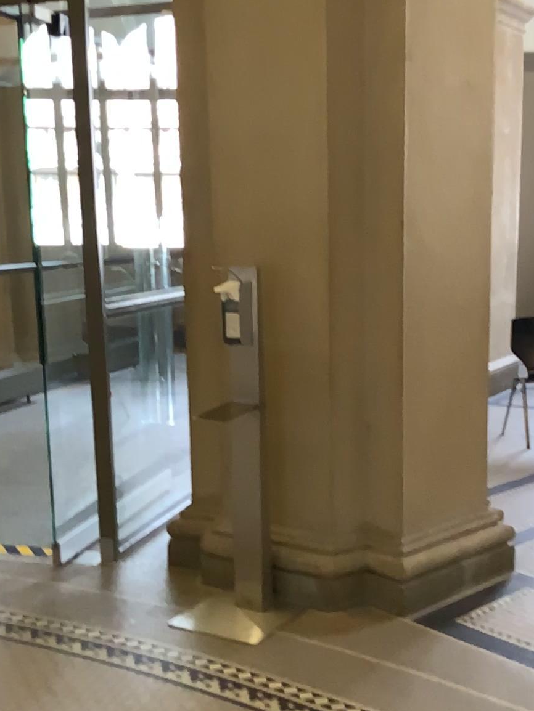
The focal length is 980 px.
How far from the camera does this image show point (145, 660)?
342 centimetres

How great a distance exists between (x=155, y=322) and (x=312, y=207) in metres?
1.17

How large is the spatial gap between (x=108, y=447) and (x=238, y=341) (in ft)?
3.46

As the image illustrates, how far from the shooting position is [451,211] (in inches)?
149

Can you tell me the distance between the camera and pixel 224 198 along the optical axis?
3.91 m

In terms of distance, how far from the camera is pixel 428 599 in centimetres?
383

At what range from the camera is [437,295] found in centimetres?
381

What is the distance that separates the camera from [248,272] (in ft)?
12.1

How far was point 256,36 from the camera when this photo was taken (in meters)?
3.73

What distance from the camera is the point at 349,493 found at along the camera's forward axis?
12.6 ft

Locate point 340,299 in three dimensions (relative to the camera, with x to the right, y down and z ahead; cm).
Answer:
(28, -21, 376)

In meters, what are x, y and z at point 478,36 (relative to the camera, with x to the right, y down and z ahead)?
(0.81, -1.22, 3.78)

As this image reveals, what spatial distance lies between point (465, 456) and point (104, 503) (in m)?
1.59

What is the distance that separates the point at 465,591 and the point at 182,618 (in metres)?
1.14

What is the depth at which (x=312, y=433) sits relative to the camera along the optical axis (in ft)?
12.5

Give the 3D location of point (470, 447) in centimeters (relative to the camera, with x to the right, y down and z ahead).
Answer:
(84, 38, 402)
